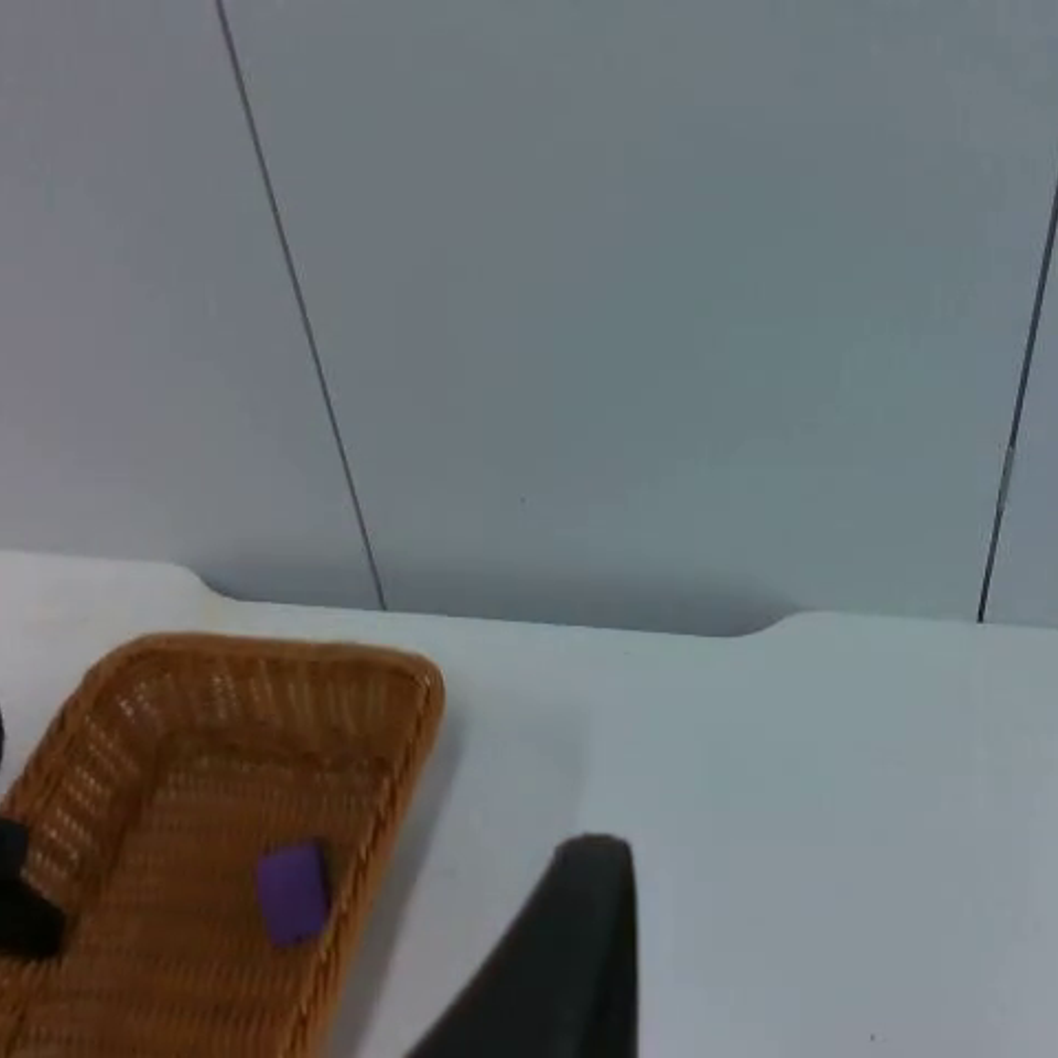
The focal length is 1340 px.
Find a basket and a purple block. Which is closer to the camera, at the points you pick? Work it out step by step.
Basket: pixel (197, 754), depth ≈ 77.0 cm
Purple block: pixel (289, 871), depth ≈ 68.0 cm
Depths: 68.0 < 77.0
Closer: purple block
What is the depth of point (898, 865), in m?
0.722
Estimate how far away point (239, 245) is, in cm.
71.4
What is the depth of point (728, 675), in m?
0.823
